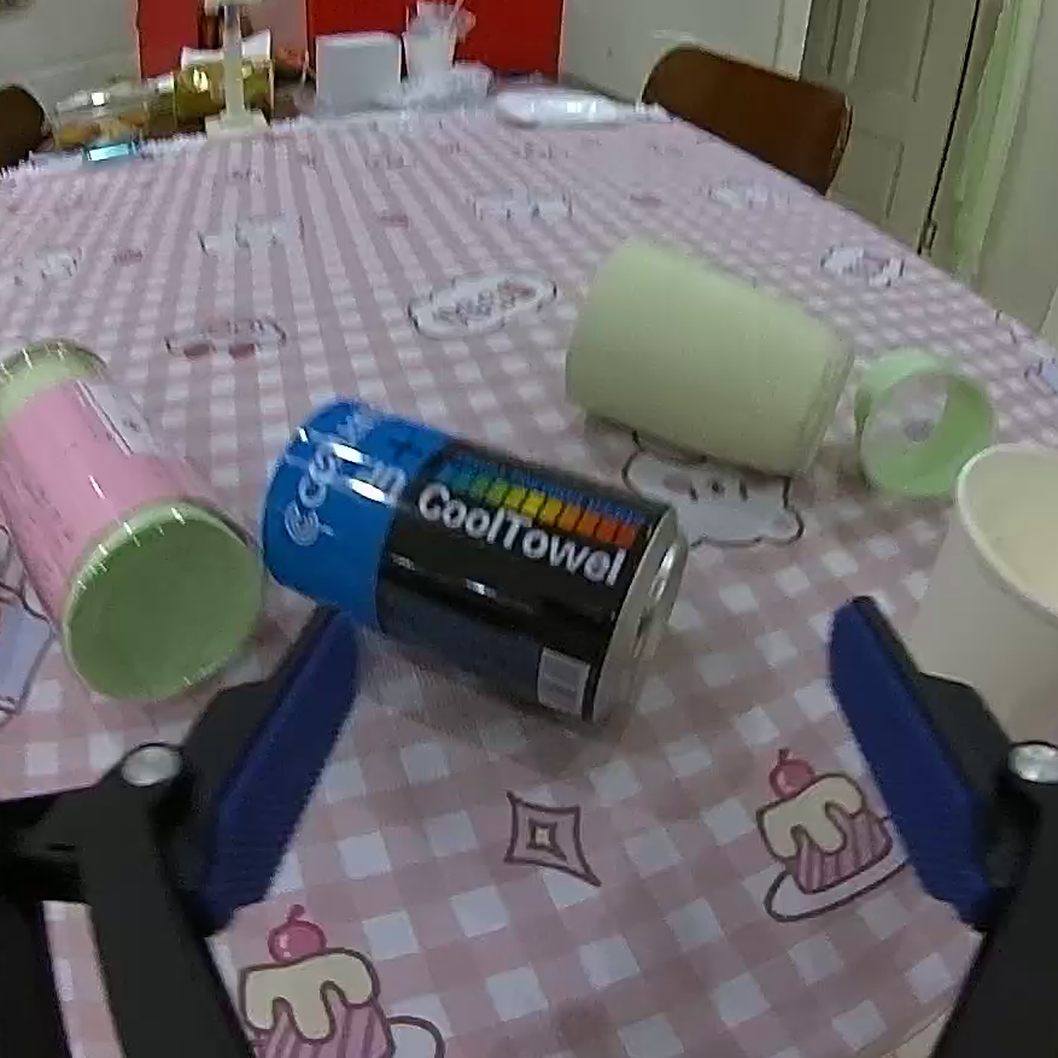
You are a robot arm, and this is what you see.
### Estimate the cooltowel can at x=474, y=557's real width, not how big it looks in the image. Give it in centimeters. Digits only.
5.9

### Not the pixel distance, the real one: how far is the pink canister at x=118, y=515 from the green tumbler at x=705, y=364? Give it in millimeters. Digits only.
207

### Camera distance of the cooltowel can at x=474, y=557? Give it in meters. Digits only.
0.182

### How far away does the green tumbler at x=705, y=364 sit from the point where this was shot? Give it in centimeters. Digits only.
28.0

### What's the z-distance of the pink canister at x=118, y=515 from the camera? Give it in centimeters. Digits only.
16.4

